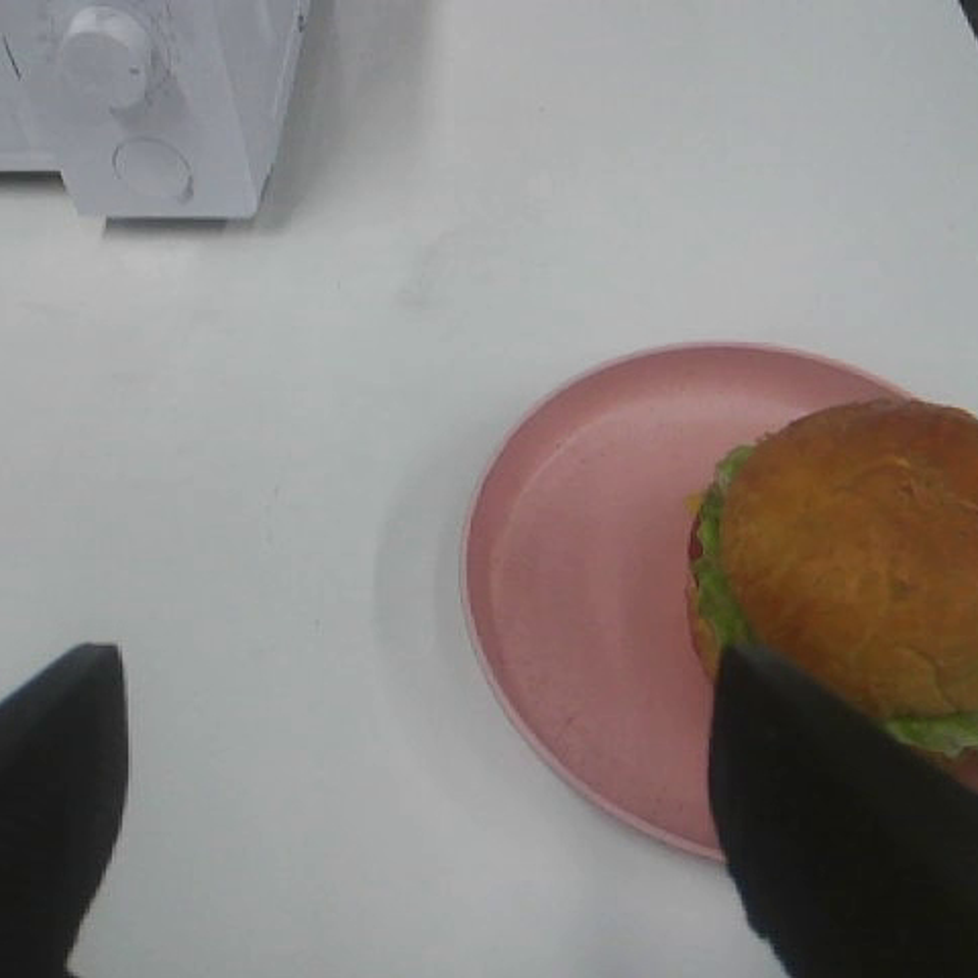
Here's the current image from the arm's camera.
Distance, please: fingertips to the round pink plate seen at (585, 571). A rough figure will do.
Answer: 280 millimeters
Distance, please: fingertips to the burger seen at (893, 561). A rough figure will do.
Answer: 212 millimeters
